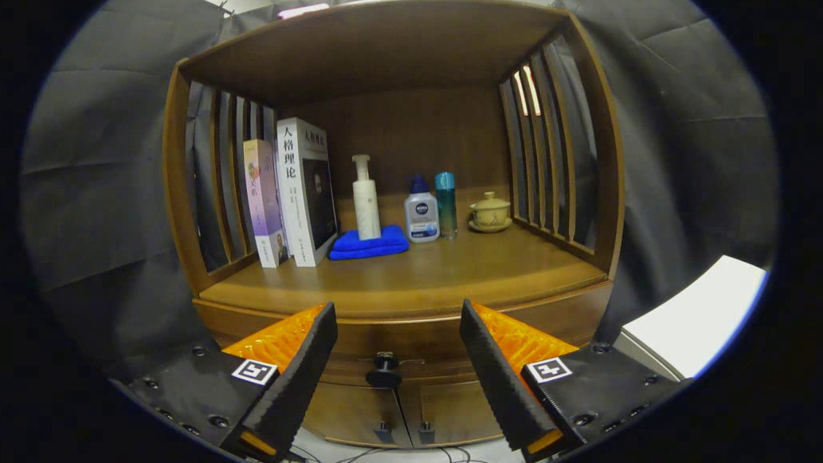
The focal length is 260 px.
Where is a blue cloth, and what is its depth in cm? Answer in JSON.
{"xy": [390, 243], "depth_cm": 42.7}
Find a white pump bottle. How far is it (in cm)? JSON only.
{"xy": [366, 199], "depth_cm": 47.3}
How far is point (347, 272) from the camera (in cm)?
35.6
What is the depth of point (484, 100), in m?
0.53
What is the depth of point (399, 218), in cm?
57.6
